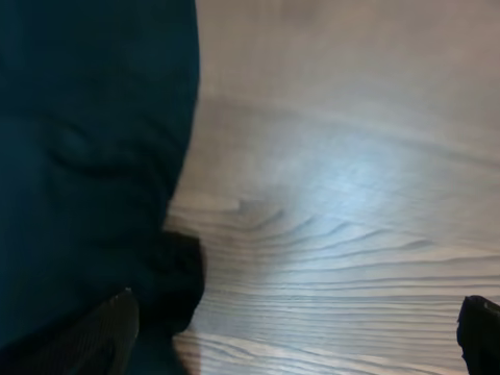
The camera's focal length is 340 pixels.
Looking down the gripper's axis, the fingertips are behind the black garment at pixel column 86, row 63 by 22 cm.
To face the black garment head-on, the hand should translate 17 cm left and 4 cm up.
